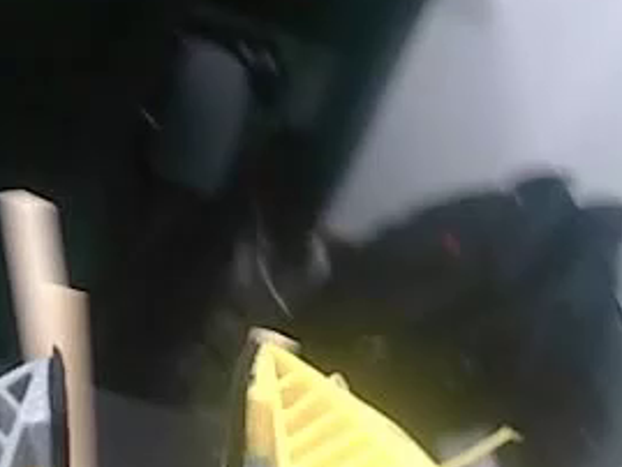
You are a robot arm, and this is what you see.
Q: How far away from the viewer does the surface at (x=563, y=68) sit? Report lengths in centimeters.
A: 171.9cm
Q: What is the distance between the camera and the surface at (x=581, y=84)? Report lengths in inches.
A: 66.7in
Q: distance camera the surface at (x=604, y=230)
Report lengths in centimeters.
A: 156.6cm
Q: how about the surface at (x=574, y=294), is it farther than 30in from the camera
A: yes
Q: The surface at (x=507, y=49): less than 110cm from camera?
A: no
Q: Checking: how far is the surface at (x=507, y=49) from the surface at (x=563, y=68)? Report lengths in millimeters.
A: 120mm
